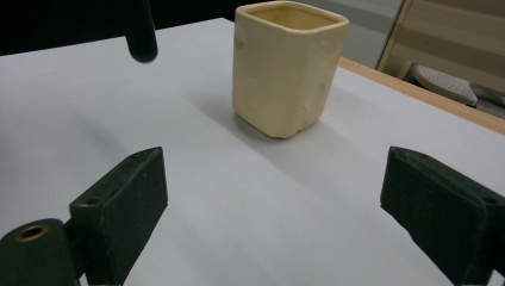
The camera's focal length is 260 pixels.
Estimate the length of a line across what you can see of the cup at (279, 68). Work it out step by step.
Real size ≈ 9.6 cm
Edges: (232, 57), (331, 81)
Size in pixels = √((331 - 232)² + (81 - 57)²) = 102 px
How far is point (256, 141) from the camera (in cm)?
26.0
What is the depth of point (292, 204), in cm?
20.5
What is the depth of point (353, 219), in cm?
19.8
